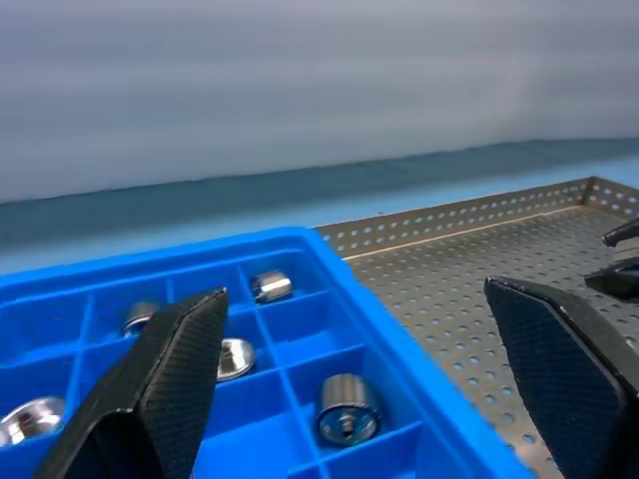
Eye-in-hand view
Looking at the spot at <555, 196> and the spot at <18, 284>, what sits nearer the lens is the spot at <18, 284>.
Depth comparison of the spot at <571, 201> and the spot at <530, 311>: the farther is the spot at <571, 201>.
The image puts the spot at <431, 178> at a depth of 597 mm.
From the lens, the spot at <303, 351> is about 265 mm away.
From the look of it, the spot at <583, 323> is 72 mm from the camera.
